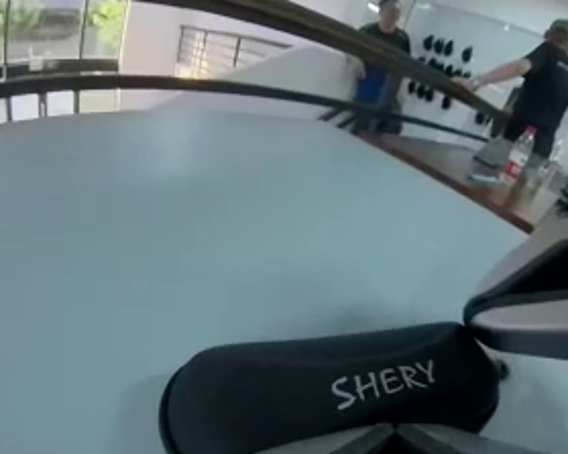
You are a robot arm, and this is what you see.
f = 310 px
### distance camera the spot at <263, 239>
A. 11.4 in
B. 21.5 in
A

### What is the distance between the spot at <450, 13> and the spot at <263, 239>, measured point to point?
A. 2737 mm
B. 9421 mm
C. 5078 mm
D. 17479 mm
C

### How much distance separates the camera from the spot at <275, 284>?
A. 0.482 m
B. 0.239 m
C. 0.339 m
B

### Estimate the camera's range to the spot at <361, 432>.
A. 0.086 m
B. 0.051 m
A

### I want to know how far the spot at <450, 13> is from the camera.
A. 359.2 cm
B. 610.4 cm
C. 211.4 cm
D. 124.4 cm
A

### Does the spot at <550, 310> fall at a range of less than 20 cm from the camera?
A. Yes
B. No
A

